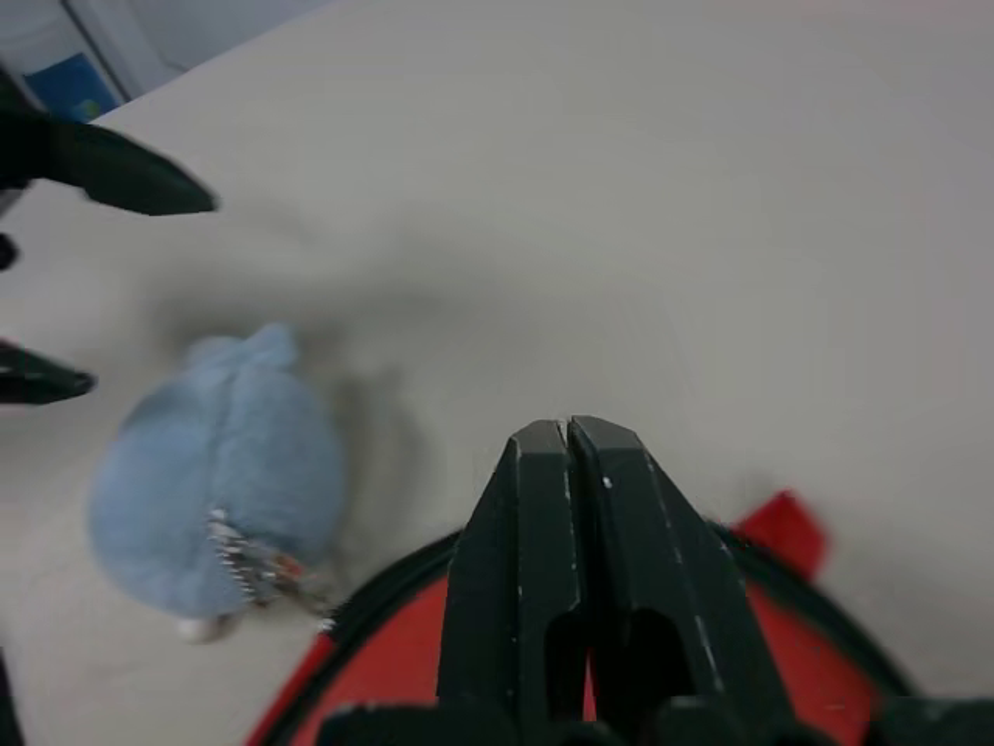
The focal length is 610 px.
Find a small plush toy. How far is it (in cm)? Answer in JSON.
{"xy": [219, 490], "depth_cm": 17.9}
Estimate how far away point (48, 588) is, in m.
0.243
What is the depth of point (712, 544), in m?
0.068
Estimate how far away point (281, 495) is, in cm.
18.5
